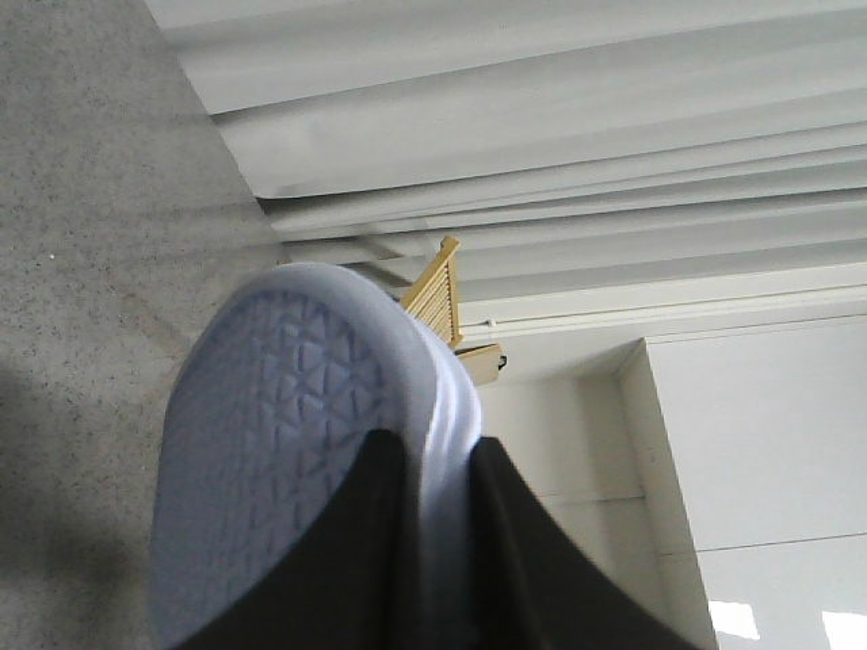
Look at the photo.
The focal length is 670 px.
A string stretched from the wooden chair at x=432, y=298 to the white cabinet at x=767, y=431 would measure 95.3 cm.
